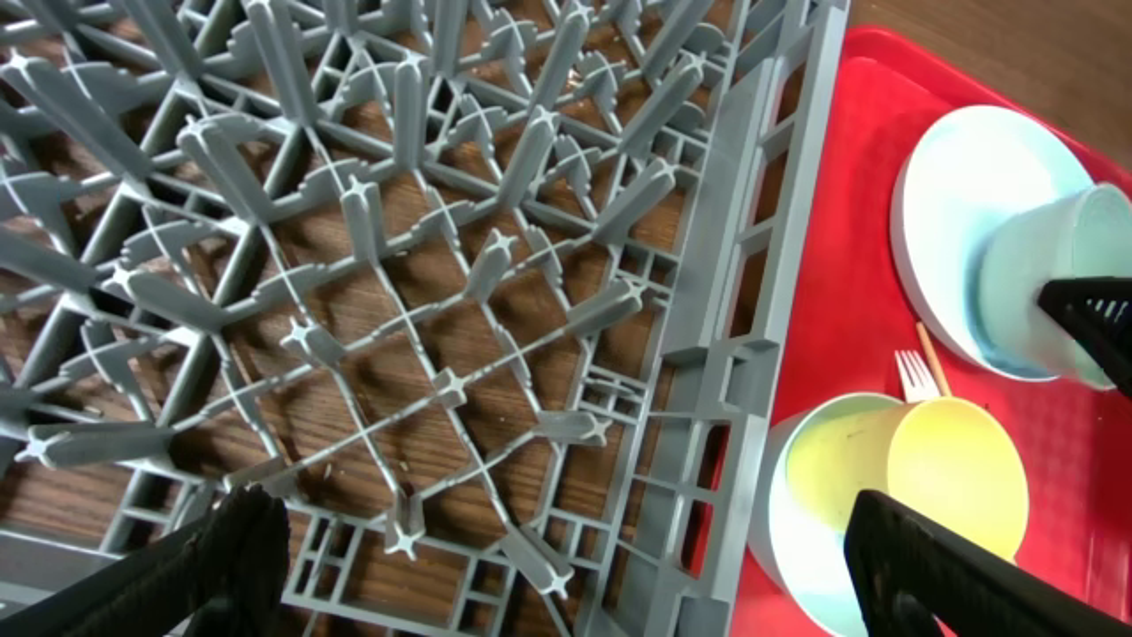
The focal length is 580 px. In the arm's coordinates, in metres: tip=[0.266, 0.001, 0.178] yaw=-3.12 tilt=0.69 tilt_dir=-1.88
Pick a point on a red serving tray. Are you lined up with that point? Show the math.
Red serving tray: pixel (902, 89)
Going straight down, the gripper lands at: (462, 460)
Error right in the image ≈ 0.289 m
Error up in the image ≈ 0.247 m
Image right, in the arm's axes = (cos(yaw), sin(yaw)) = (cos(-3.12), sin(-3.12)) = (-1.000, -0.022)
Image up, in the arm's axes = (-sin(yaw), cos(yaw)) = (0.022, -1.000)
Move = error right × image right + error up × image up = 0.289 × (-1.000, -0.022) + 0.247 × (0.022, -1.000) = (-0.284, -0.253) m
New position = tip + move = (0.266, 0.001) + (-0.284, -0.253) = (-0.018, -0.252) m
Distance to move = √((-0.284)² + (-0.253)²) = 0.380 m
Lined up (within 0.02 m)? 0.380 ≥ 0.02, so no
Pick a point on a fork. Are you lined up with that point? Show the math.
Fork: pixel (913, 363)
Going straight down, the gripper lands at: (462, 460)
Error right in the image ≈ 0.272 m
Error up in the image ≈ 0.056 m
Image right, in the arm's axes = (cos(yaw), sin(yaw)) = (cos(-3.12), sin(-3.12)) = (-1.000, -0.022)
Image up, in the arm's axes = (-sin(yaw), cos(yaw)) = (0.022, -1.000)
Move = error right × image right + error up × image up = 0.272 × (-1.000, -0.022) + 0.056 × (0.022, -1.000) = (-0.271, -0.062) m
New position = tip + move = (0.266, 0.001) + (-0.271, -0.062) = (-0.005, -0.061) m
Distance to move = √((-0.271)² + (-0.062)²) = 0.278 m
Lined up (within 0.02 m)? 0.278 ≥ 0.02, so no
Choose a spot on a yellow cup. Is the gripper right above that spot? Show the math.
Yellow cup: pixel (929, 452)
Going straight down, the gripper lands at: (462, 460)
Error right in the image ≈ 0.190 m
Error up in the image ≈ 0.007 m
Image right, in the arm's axes = (cos(yaw), sin(yaw)) = (cos(-3.12), sin(-3.12)) = (-1.000, -0.022)
Image up, in the arm's axes = (-sin(yaw), cos(yaw)) = (0.022, -1.000)
Move = error right × image right + error up × image up = 0.190 × (-1.000, -0.022) + 0.007 × (0.022, -1.000) = (-0.190, -0.011) m
New position = tip + move = (0.266, 0.001) + (-0.190, -0.011) = (0.076, -0.010) m
Distance to move = √((-0.190)² + (-0.011)²) = 0.190 m
Lined up (within 0.02 m)? 0.190 ≥ 0.02, so no
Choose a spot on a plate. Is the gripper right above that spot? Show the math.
Plate: pixel (993, 167)
Going straight down, the gripper lands at: (462, 460)
Error right in the image ≈ 0.350 m
Error up in the image ≈ 0.193 m
Image right, in the arm's axes = (cos(yaw), sin(yaw)) = (cos(-3.12), sin(-3.12)) = (-1.000, -0.022)
Image up, in the arm's axes = (-sin(yaw), cos(yaw)) = (0.022, -1.000)
Move = error right × image right + error up × image up = 0.350 × (-1.000, -0.022) + 0.193 × (0.022, -1.000) = (-0.346, -0.201) m
New position = tip + move = (0.266, 0.001) + (-0.346, -0.201) = (-0.080, -0.200) m
Distance to move = √((-0.346)² + (-0.201)²) = 0.400 m
Lined up (within 0.02 m)? 0.400 ≥ 0.02, so no
